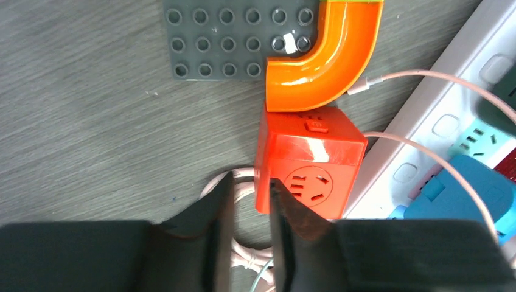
Q1. If the robot picked up the white power strip at (477, 58), which horizontal direction would it need to carry it to reach the red cube socket at (312, 143)?
A1. left

Q2. with the white power strip at (477, 58) as reference, is the red cube socket at (312, 143) up or down in the image
A2. down

